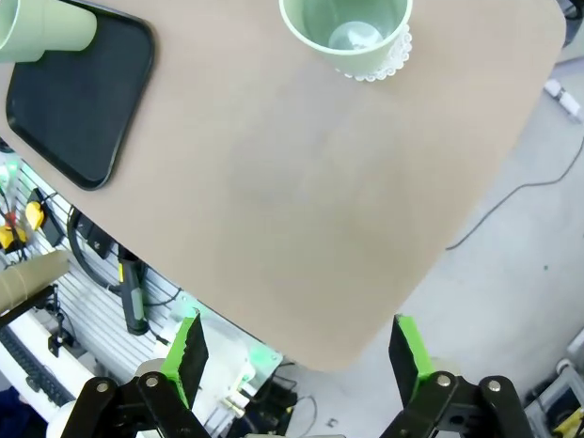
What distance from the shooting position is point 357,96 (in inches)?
13.81

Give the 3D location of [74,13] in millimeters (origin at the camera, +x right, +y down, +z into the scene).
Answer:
(-301, -290, 344)

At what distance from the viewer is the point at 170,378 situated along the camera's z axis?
10.8 centimetres

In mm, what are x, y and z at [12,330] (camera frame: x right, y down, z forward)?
(-933, 361, 818)

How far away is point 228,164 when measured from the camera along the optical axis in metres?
0.41

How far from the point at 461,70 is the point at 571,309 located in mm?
1598

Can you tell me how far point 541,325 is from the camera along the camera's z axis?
127.9 cm

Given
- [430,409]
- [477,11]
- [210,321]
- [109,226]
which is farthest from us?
[210,321]

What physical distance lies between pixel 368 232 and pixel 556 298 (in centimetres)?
147.2

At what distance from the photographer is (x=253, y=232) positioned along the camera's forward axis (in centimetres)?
42.1

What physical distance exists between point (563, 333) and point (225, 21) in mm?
1880

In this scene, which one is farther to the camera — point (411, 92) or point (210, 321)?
point (210, 321)

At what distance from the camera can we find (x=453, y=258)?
1319 mm

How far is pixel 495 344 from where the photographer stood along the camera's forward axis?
1.36 metres

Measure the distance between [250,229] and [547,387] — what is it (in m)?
1.86

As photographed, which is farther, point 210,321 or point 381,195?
point 210,321

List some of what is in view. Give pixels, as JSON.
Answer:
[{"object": "lacy white coaster", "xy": [392, 65]}]

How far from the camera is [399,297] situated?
0.40 metres
